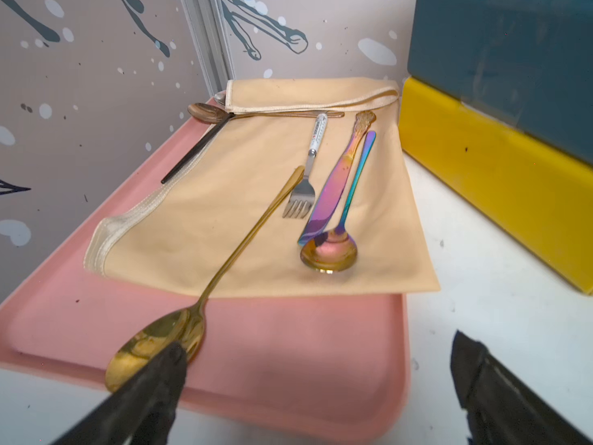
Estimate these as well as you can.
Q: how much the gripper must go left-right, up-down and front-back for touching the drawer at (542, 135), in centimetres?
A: right: 13.3, then up: 4.5, then forward: 9.8
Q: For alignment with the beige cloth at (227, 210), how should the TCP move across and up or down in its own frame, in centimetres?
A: left: 8.2, then down: 3.3
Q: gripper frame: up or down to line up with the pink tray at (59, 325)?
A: down
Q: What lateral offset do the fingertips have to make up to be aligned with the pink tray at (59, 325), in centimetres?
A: left: 17.1
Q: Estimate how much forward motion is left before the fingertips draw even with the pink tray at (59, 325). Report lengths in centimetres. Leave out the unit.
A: 6.1
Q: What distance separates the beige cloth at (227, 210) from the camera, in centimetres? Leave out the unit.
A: 24.4
